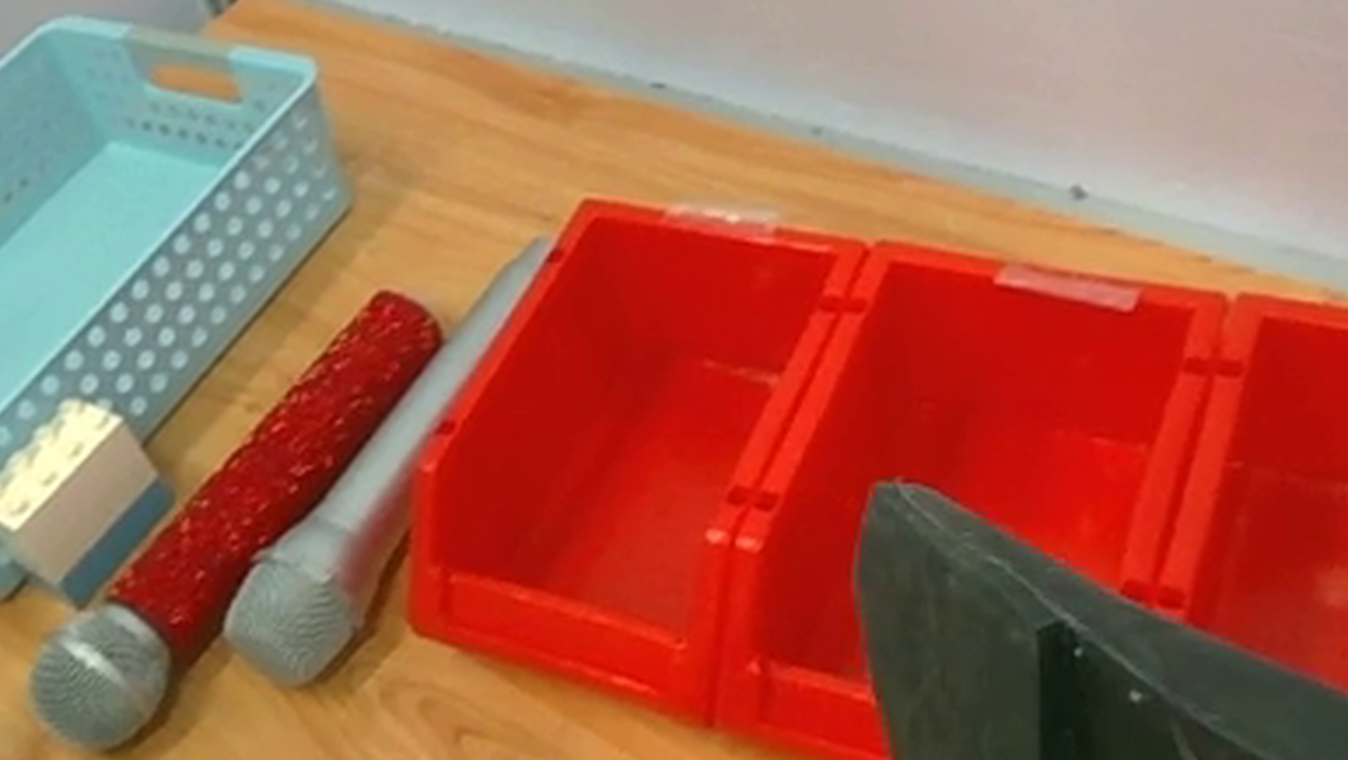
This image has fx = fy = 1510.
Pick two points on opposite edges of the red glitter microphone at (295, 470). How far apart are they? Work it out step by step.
True span ≈ 23.0 cm
Endpoints: (52, 729), (437, 321)
Apparent span = sqrt((437 - 52)^2 + (729 - 321)^2) = 561 px
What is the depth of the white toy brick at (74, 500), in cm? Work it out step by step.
True span ≈ 6.8 cm
Endpoints: (18, 561), (132, 438)
Apparent span = sqrt((132 - 18)^2 + (561 - 438)^2) = 168 px
Depth = focal length * true span / apparent span = 1510 * 6.8 / 168 = 61.1 cm
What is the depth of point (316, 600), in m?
0.556
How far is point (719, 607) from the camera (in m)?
0.480
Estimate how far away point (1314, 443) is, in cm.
50.1
